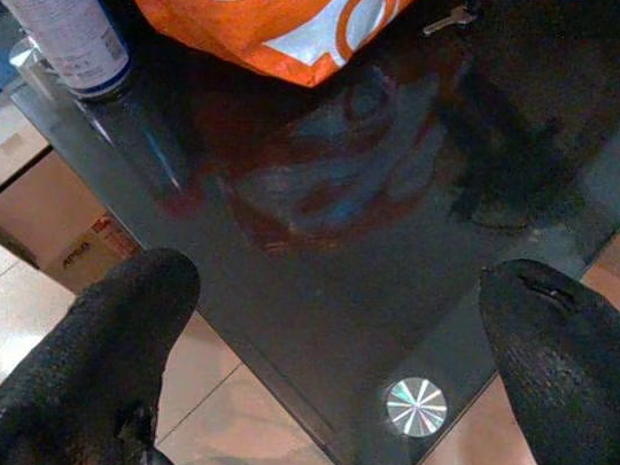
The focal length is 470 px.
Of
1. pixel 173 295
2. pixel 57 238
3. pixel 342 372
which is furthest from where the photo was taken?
pixel 57 238

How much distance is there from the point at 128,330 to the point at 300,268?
0.213 metres

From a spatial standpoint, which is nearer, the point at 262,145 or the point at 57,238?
the point at 262,145

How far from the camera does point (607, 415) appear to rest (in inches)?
2.51

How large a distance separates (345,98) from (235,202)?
0.373ft

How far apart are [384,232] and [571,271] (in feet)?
0.340

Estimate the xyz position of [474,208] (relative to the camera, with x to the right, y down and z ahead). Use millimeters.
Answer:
(99, -14, 284)

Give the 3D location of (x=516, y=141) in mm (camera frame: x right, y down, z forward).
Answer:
(132, -58, 303)

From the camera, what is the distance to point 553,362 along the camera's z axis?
0.073 m

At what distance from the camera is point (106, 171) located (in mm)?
349

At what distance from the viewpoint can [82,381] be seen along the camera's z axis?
5.9 cm

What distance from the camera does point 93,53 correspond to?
35.5 cm

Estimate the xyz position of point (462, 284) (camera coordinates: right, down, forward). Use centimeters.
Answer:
(8.5, 2.9, 26.2)

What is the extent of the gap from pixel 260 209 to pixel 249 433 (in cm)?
60.8

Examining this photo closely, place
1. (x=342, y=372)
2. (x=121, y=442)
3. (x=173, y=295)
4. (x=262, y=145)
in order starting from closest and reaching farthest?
(x=121, y=442) < (x=173, y=295) < (x=342, y=372) < (x=262, y=145)

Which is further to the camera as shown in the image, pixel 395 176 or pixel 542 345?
pixel 395 176

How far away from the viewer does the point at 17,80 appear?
410mm

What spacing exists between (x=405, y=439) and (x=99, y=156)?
11.70 inches

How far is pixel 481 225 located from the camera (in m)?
0.277

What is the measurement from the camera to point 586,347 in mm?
70

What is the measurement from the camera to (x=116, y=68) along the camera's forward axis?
0.374 meters

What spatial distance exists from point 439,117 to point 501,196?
0.242 ft

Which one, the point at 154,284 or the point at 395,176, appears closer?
the point at 154,284
